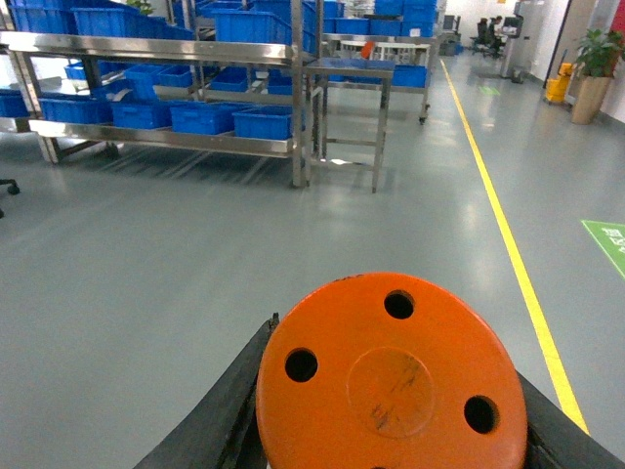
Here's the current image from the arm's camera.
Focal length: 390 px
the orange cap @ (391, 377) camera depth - 65 mm
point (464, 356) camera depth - 67 mm
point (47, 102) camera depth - 2649 mm
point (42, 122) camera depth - 2707 mm
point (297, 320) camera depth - 71 mm
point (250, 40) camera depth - 2179 mm
